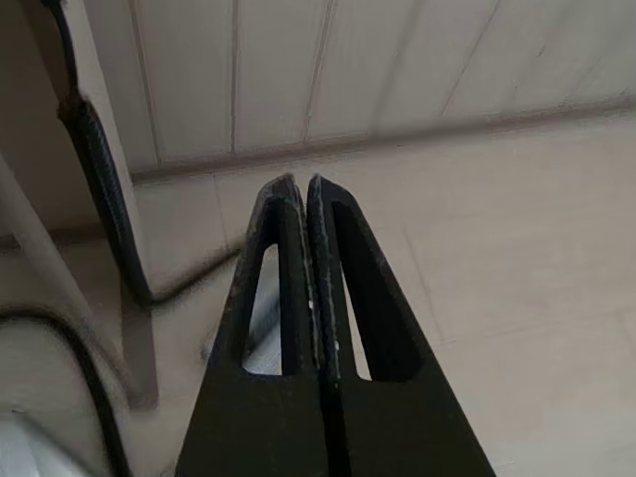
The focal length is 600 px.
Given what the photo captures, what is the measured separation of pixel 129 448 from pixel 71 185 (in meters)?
0.400

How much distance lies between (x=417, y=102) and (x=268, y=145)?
0.868 feet

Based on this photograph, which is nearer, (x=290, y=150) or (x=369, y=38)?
(x=369, y=38)

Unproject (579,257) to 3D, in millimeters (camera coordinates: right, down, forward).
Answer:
(438, 29, 1071)

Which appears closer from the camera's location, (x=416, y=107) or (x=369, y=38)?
(x=369, y=38)

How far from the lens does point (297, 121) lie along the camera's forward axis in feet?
3.276

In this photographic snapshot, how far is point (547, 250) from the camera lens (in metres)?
1.070

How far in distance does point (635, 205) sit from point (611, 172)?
2.79 inches

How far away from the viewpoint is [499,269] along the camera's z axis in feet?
3.425

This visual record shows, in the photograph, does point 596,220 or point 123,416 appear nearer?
point 123,416

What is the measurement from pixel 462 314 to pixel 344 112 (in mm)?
382

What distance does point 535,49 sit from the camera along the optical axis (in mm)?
976

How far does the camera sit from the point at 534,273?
1.049 meters

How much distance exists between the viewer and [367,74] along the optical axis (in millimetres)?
935

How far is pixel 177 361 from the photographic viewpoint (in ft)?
3.061

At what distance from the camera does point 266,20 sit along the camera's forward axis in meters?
0.776

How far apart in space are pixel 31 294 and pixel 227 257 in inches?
13.20

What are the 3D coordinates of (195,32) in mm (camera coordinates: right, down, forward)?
(-161, -272, 761)

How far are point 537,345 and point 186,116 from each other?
2.173 ft

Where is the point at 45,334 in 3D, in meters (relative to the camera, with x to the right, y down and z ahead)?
(-0.445, 0.156, 0.942)

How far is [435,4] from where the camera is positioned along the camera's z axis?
827 mm
